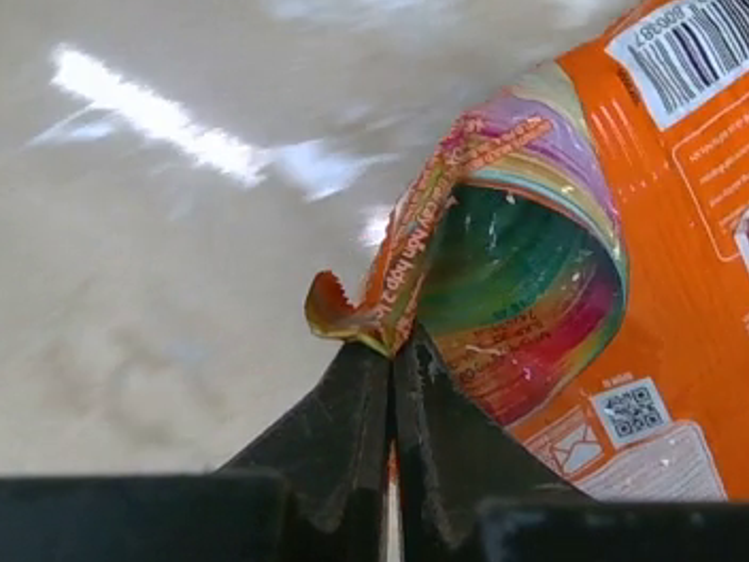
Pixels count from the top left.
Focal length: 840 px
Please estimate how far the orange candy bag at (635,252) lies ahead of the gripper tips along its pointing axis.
Roughly 11 mm.

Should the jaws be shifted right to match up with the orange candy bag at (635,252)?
Yes.

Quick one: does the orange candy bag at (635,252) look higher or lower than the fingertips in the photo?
Higher.

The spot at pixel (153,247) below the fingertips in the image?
No.

